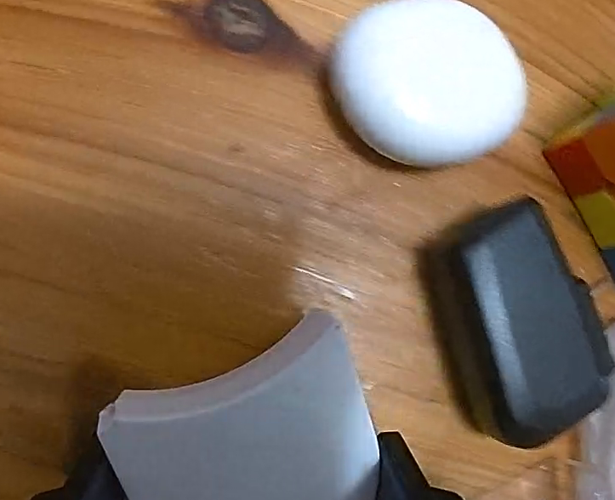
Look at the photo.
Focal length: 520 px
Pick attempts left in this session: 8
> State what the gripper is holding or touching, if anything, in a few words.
Unclear; possibly a pale curved piece
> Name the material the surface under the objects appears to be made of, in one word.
Wood
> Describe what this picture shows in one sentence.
A smooth white rounded object and a dark case-like object rest on a wooden surface, with a pale curved piece and black parts at the bottom edge and part of a multicolored item at the right.
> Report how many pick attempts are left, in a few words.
8 pick attempts
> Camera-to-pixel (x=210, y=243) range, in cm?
12.5 cm
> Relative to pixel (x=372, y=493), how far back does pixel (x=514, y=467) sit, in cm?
3.7 cm
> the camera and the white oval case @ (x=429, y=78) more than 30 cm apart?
no
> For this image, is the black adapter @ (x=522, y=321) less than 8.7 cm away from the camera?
no
